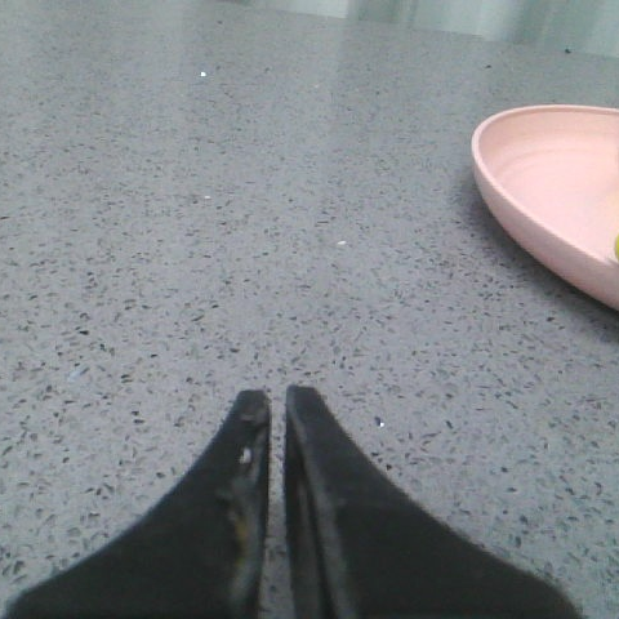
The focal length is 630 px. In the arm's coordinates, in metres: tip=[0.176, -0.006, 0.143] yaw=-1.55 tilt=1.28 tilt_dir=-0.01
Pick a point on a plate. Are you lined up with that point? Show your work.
Plate: at (564, 183)
Spot straight below the gripper: (244, 572)
Gap right in the image ≈ 0.150 m
Gap up in the image ≈ 0.213 m
Image right, in the arm's axes = (cos(yaw), sin(yaw)) = (cos(-1.55), sin(-1.55)) = (0.021, -1.000)
Image up, in the arm's axes = (-sin(yaw), cos(yaw)) = (1.000, 0.021)
Move = gap right × image right + gap up × image up = 0.150 × (0.021, -1.000) + 0.213 × (1.000, 0.021) = (0.216, -0.146) m
New position = tip + move = (0.176, -0.006) + (0.216, -0.146) = (0.392, -0.152) m
Distance to move = √(0.216² + (-0.146)²) = 0.261 m
Lined up (within 0.02 m)? 0.261 ≥ 0.02, so no
